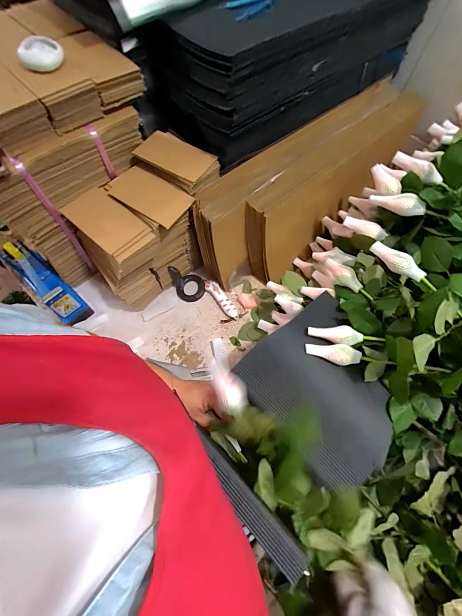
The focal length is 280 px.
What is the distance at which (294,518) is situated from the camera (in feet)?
1.219

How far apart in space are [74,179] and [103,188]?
48mm

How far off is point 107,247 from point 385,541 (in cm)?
64.6

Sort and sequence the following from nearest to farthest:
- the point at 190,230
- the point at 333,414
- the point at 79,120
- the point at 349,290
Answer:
the point at 333,414 < the point at 79,120 < the point at 349,290 < the point at 190,230

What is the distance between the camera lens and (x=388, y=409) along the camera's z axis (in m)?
0.418

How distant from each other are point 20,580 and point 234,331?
0.522m

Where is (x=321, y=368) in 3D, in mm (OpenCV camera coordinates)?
(139, 93, 432)

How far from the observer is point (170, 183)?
52.4cm

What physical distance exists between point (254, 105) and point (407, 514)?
28.57 inches

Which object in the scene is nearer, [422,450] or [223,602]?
[223,602]

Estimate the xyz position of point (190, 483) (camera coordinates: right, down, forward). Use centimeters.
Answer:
(-3.1, 13.3, 21.3)

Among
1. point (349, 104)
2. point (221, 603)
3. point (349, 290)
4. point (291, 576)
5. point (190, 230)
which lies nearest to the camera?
point (221, 603)

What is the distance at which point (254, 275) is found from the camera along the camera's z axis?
0.685m

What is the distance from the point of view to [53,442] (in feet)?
0.585

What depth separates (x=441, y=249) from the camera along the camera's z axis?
420mm

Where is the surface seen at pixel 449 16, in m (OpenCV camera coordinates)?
(0.485, -0.649, 0.625)

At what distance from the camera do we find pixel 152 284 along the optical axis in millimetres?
620

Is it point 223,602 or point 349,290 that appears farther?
point 349,290

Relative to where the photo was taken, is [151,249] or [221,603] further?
[151,249]

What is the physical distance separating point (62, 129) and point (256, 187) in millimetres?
332

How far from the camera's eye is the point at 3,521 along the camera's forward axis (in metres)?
0.144

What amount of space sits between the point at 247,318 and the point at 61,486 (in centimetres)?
51.7

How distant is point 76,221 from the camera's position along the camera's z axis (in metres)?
0.486
